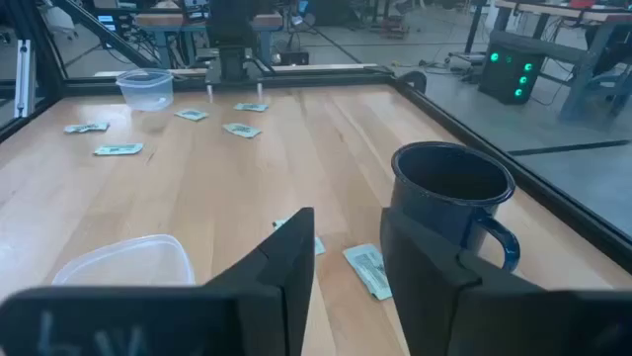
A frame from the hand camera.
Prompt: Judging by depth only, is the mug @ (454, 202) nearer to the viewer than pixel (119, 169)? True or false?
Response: True

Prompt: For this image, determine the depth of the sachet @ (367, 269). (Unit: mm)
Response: Roughly 300mm

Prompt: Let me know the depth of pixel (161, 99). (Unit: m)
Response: Roughly 0.608m

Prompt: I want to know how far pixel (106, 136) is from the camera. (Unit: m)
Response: Roughly 0.502m

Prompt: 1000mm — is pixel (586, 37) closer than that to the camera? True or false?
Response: False

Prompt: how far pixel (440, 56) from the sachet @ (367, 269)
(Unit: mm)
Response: Roughly 4308mm

